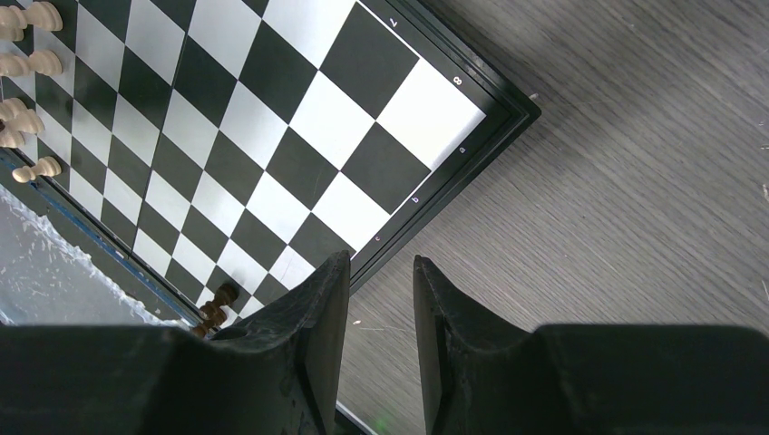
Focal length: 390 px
the board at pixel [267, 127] vs the pale chessmen at pixel [46, 168] closer to fingers ... The board.
